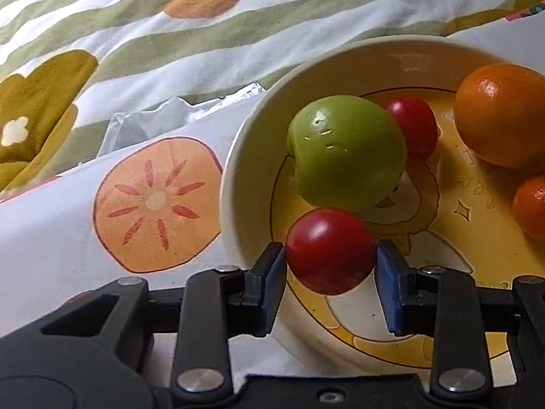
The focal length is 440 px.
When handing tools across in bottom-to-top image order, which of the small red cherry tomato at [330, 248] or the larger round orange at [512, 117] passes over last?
the larger round orange
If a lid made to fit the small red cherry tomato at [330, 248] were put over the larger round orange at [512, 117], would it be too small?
yes
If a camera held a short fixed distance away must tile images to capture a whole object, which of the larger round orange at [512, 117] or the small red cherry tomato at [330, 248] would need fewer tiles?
the small red cherry tomato
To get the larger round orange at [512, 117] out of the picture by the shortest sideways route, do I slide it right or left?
right
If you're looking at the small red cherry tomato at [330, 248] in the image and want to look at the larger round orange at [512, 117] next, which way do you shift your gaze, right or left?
right
